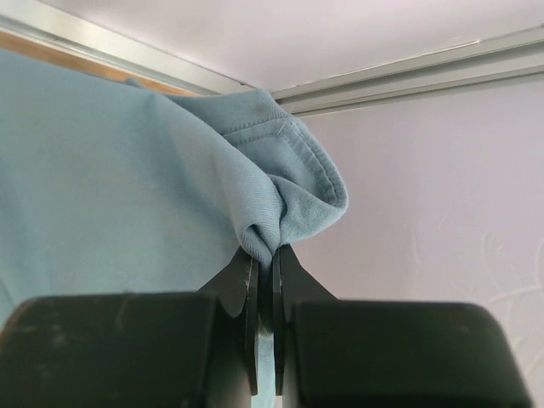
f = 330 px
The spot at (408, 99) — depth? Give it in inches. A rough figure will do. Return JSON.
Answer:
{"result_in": 13}
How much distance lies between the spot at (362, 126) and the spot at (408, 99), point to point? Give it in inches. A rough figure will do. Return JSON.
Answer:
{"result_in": 2}
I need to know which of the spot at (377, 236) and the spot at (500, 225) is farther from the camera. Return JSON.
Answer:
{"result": "spot at (377, 236)"}
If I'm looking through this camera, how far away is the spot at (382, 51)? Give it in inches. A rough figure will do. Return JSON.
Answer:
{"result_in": 12}
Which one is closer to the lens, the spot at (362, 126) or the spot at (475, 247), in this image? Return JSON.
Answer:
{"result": "spot at (475, 247)"}
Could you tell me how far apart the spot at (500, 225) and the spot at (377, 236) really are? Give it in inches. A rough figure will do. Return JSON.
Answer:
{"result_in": 4}
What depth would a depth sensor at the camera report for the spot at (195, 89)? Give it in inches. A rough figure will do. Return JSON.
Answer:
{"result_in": 14}
